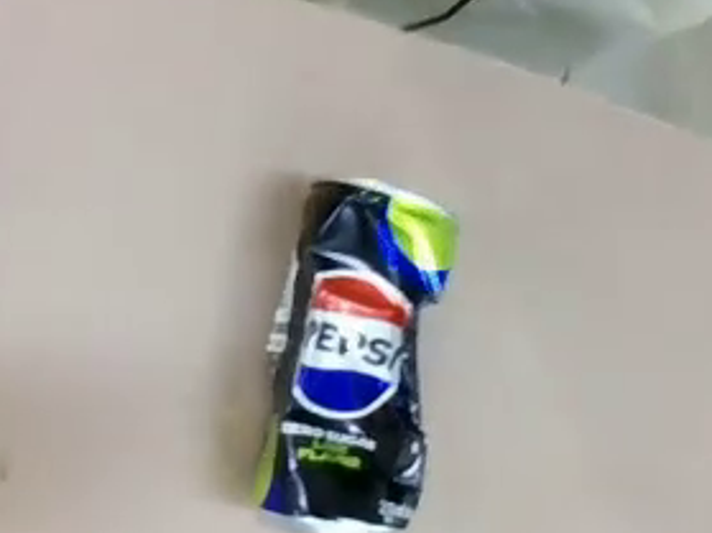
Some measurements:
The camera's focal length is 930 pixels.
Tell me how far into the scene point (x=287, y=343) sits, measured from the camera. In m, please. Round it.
0.30 metres.
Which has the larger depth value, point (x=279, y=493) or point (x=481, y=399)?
Point (x=481, y=399).
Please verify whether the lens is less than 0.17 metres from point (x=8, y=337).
No.
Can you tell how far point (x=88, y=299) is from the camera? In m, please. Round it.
0.29 metres.
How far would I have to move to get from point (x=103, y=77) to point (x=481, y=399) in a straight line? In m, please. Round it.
0.19 metres.
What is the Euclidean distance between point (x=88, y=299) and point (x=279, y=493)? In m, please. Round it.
0.09 metres.
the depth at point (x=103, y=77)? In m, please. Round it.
0.29 metres.
